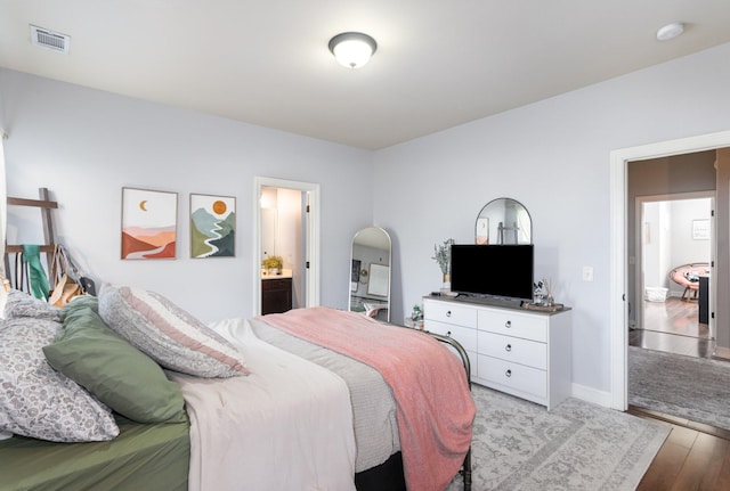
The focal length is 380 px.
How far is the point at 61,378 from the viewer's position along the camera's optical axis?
1161 mm

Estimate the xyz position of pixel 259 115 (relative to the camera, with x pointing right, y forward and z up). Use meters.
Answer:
(-1.09, 3.87, 1.34)

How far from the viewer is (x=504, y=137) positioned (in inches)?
149

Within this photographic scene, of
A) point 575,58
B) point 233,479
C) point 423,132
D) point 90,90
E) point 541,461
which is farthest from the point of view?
point 423,132

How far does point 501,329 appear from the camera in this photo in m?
3.29

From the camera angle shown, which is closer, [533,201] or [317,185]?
[533,201]

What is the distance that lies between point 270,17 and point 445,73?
4.51ft

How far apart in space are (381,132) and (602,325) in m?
2.98

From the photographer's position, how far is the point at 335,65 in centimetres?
278

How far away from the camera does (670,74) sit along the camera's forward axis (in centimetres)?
277

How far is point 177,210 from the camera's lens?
367 centimetres

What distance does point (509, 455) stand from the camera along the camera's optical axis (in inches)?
91.6

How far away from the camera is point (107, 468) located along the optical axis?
1045mm

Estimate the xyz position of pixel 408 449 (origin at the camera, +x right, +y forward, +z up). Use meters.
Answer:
(0.19, 1.61, -0.88)

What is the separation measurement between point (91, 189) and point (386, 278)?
3.24 metres

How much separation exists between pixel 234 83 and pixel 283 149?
52.3 inches

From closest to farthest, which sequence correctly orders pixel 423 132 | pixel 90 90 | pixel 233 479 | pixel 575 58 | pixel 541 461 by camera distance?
pixel 233 479 < pixel 541 461 < pixel 575 58 < pixel 90 90 < pixel 423 132

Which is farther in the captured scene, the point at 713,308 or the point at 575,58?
the point at 713,308

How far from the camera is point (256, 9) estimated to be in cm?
214

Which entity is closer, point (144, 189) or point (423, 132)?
point (144, 189)

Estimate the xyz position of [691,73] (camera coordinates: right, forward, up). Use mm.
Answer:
(2323, 2676, 1225)

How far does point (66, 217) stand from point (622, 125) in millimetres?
4598

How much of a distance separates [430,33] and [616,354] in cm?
281
